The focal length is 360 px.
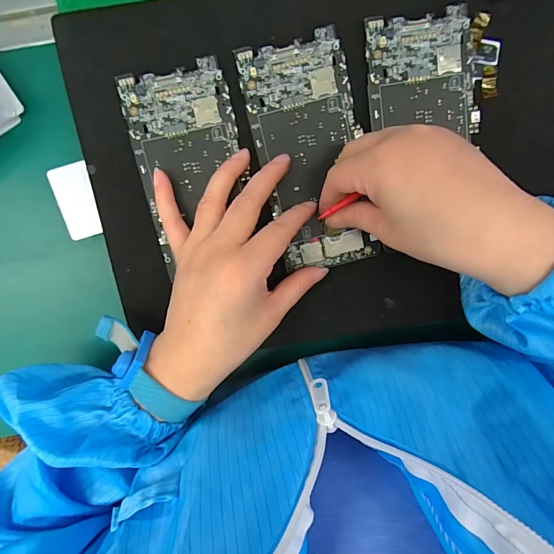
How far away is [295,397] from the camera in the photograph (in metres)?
0.211

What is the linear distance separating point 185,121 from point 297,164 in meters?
0.082

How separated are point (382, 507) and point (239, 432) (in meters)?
0.082

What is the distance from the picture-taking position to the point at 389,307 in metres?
0.282

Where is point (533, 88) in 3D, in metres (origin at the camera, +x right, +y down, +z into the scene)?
(0.182, -0.133, 0.254)

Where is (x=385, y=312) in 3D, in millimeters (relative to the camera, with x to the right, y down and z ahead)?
(86, 28, 284)

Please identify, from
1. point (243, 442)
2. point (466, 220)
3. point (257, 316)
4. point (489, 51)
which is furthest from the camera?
point (489, 51)

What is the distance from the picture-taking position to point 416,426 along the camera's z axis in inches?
7.76

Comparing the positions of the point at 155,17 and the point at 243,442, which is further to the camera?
the point at 155,17

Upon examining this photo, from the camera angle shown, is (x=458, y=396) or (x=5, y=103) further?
(x=5, y=103)

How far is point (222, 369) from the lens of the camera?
22.8cm

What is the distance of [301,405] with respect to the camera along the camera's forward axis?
0.204 m

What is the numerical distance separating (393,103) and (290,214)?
0.108 metres

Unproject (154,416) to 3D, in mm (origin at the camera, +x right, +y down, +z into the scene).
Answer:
(-77, 88, 226)

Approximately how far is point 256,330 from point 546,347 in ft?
0.527

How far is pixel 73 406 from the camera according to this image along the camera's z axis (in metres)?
0.224

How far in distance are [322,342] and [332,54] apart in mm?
209

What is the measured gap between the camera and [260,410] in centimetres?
21.6

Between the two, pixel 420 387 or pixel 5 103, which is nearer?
pixel 420 387

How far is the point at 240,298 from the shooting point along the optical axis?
0.212m

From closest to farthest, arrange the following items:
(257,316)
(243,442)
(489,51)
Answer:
(243,442)
(257,316)
(489,51)

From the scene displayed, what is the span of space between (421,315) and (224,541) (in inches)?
7.91

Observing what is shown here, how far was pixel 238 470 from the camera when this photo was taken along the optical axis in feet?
0.602
